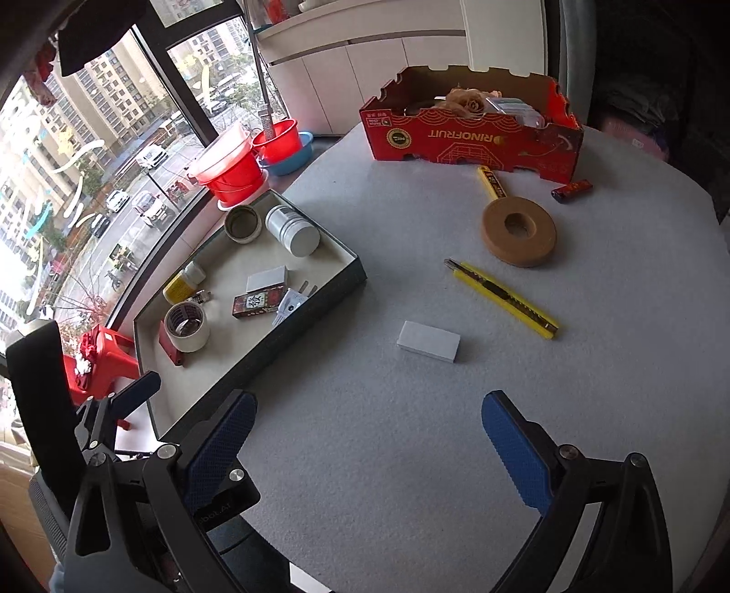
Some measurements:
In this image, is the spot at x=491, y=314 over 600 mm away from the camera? No.
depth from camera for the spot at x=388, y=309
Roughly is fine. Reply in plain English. In this image, the depth of the spot at x=388, y=309 is roughly 261 mm.
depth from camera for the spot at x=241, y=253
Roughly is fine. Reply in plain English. The spot at x=241, y=253 has a depth from the camera of 347 mm.
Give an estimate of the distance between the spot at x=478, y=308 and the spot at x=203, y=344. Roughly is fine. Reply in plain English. Measured point to point, the spot at x=478, y=308 and the spot at x=203, y=344 are 293 mm apart.
